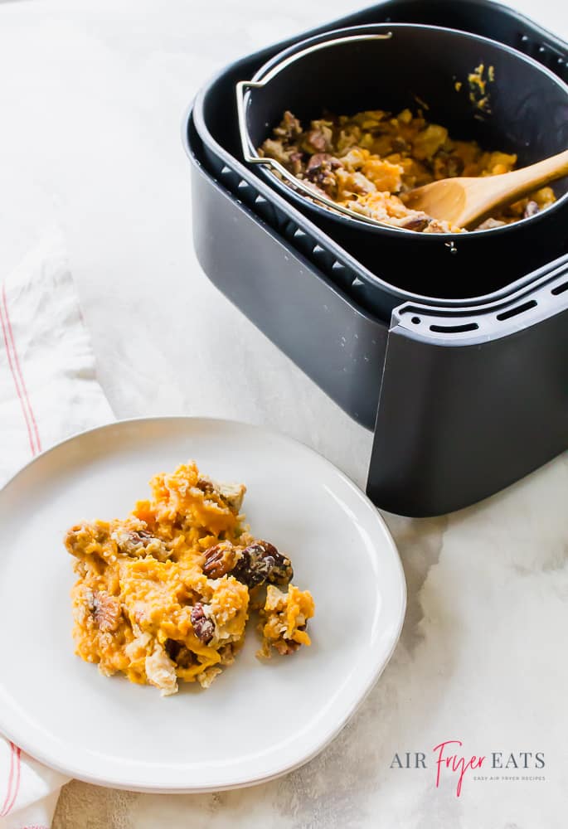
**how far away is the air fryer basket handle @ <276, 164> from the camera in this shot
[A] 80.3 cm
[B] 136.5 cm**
[A] 80.3 cm

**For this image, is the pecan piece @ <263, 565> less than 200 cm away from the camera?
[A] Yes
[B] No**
[A] Yes

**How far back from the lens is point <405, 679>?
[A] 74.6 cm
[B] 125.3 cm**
[A] 74.6 cm

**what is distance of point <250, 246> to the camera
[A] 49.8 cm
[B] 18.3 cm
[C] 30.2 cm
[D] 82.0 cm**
[D] 82.0 cm

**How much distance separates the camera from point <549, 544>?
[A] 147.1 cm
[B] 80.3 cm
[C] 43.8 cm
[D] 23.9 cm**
[B] 80.3 cm

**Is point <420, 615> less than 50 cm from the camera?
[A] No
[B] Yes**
[A] No

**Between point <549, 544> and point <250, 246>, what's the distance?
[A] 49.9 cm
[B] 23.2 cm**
[B] 23.2 cm

